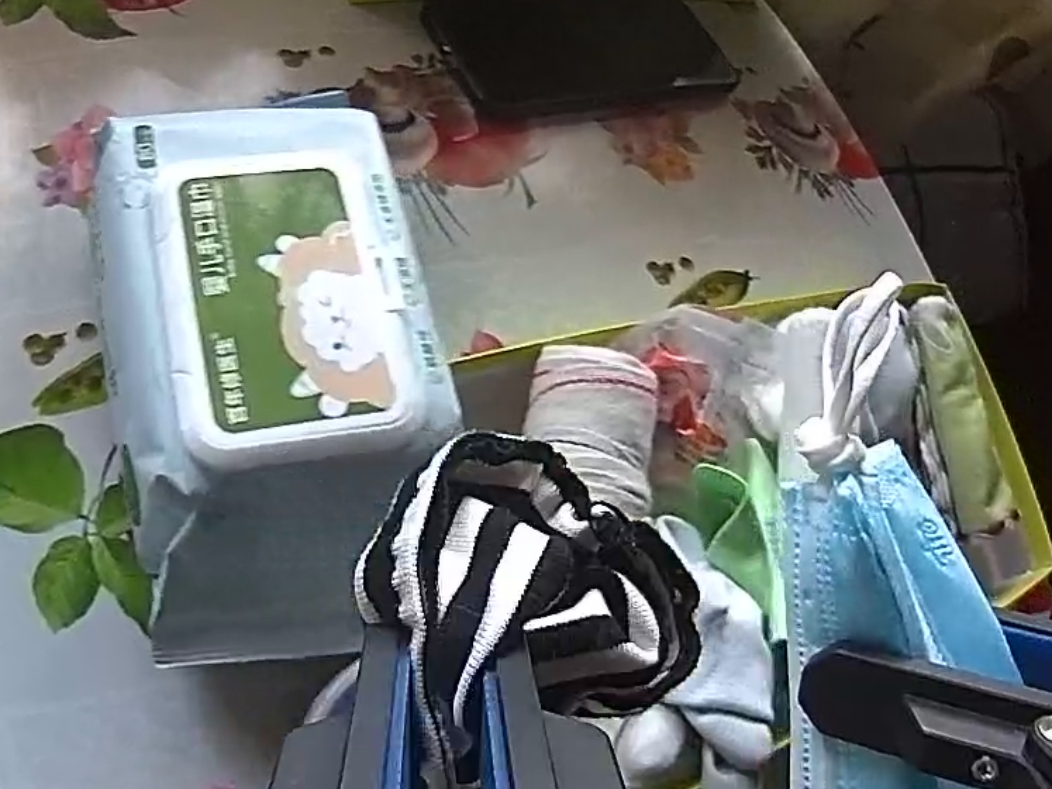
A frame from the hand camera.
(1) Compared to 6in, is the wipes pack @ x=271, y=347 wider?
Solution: No
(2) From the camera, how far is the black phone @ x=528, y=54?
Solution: About 14.9in
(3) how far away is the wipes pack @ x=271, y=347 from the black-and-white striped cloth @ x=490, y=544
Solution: About 4.7in
